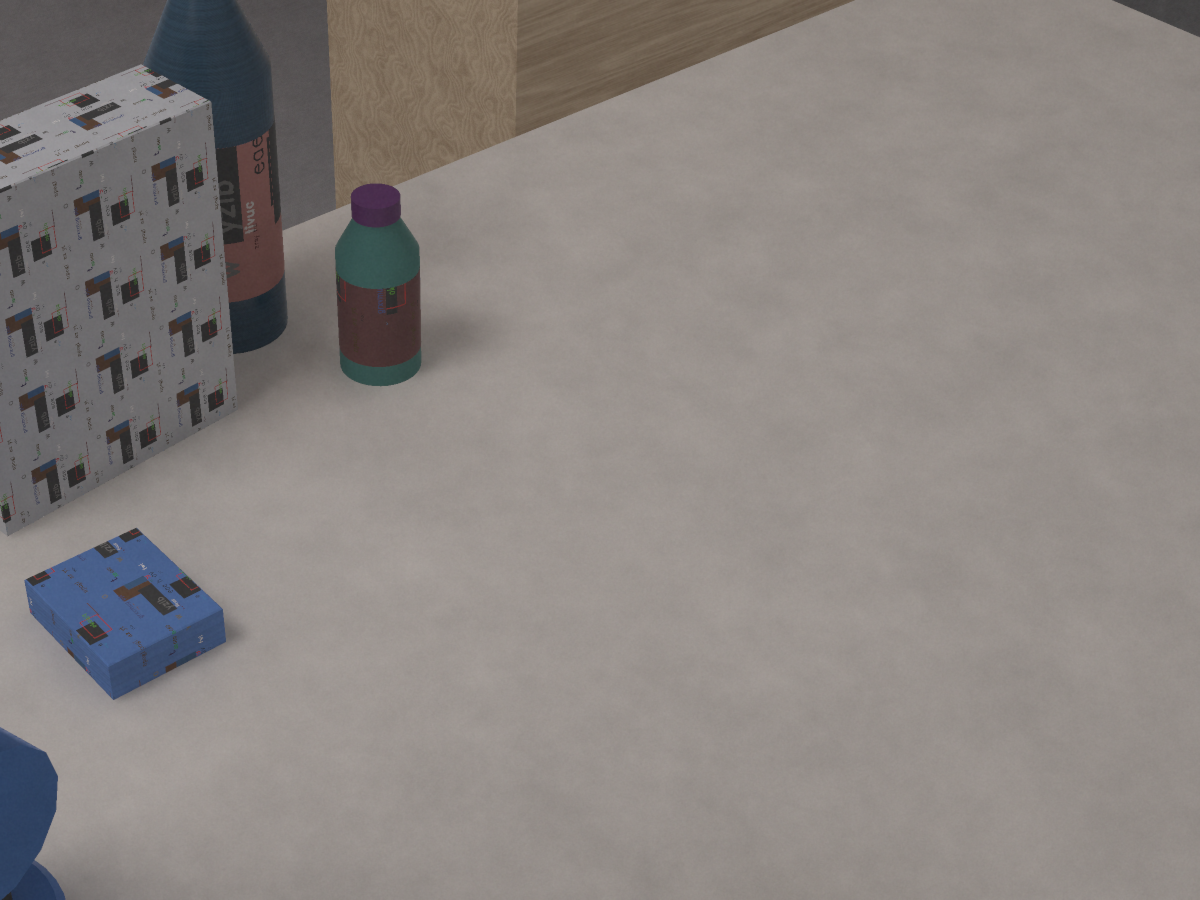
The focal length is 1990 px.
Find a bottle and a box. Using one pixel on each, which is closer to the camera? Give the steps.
Bottle: pixel (378, 290), depth ≈ 121.3 cm
Box: pixel (125, 612), depth ≈ 104.7 cm
Depths: 104.7 < 121.3
Closer: box
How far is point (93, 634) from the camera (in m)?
1.03
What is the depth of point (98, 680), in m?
1.04
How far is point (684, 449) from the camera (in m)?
1.22
